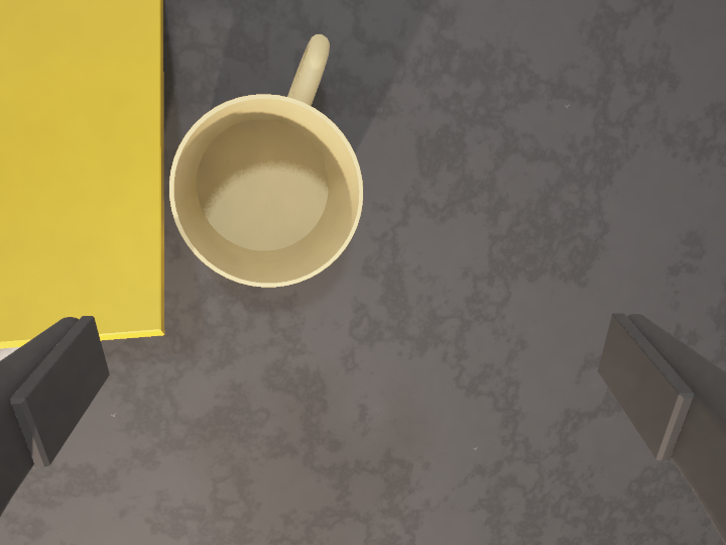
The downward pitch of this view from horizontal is 73 degrees.
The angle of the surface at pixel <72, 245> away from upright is 58 degrees.
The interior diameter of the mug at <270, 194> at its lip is 83 mm.
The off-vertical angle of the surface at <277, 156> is 90 degrees.
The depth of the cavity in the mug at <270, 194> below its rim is 72 mm.
